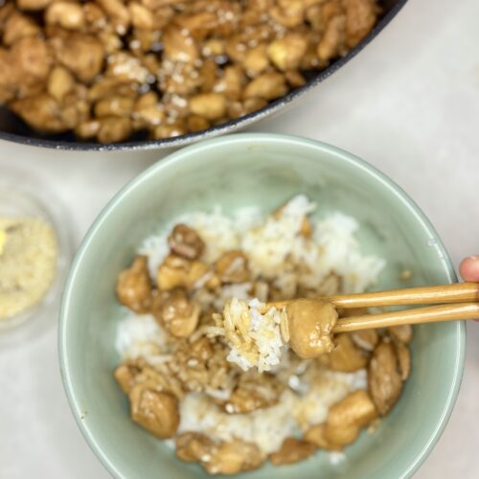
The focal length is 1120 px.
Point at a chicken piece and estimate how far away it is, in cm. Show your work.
Position in the image: (218, 453)
Opposite edges: (176, 445), (262, 462)
Span in pixels = √((262 - 176)² + (462 - 445)²) = 88 px
Physical span ≈ 3.5 cm
Distance from the camera = focal length × physical span / span in pixels = 1120 × 3.5 / 88 = 44.5 cm
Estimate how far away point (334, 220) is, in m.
0.474
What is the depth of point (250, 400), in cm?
44.6
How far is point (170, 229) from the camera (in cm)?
47.8
